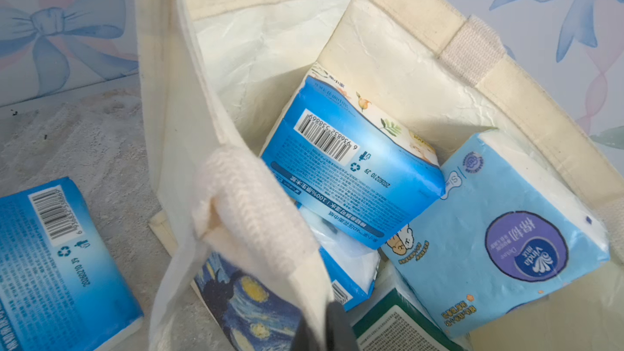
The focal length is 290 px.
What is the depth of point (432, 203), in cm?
23.9
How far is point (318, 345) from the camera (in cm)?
7.3
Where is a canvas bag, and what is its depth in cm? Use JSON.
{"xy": [248, 10], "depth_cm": 14.1}
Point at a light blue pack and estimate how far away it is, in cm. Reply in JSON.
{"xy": [508, 237], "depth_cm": 20.3}
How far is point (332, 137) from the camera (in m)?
0.215
